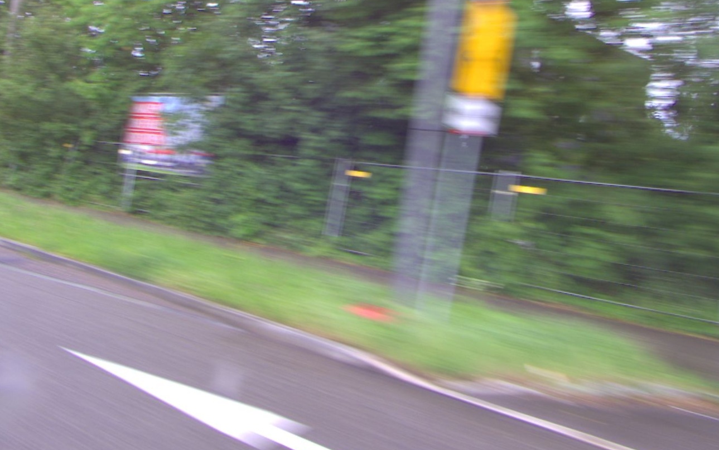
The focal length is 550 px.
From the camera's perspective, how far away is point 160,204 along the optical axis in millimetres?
14551

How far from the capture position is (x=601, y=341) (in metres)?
6.10

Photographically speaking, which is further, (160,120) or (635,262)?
(160,120)

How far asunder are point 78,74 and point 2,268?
11983 mm

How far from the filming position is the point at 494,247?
31.3ft

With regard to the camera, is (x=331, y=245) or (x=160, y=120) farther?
(x=160, y=120)

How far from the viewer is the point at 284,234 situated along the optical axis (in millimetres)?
11952

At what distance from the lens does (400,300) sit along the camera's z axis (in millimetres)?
6216

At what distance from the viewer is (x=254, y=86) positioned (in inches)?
499

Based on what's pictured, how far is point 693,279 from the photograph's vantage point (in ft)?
29.5

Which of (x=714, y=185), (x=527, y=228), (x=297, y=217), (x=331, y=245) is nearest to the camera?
(x=714, y=185)

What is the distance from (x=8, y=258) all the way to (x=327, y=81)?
648cm

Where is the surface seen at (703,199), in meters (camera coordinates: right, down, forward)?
(5.39, -0.40, 8.92)

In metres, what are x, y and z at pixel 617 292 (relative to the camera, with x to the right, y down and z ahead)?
(4.49, 1.12, 9.91)

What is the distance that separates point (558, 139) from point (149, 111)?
456 inches

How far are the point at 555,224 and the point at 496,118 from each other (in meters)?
3.43

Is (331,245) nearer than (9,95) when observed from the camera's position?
Yes

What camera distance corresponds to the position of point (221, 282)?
6.93 metres

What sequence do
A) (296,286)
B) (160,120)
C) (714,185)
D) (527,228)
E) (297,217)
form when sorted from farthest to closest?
(160,120) > (297,217) > (527,228) > (714,185) > (296,286)

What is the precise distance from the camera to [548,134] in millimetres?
11880

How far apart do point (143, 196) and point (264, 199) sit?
4787mm

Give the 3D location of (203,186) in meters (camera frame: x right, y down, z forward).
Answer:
(-3.81, -0.91, 13.20)

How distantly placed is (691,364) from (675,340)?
4.55 feet
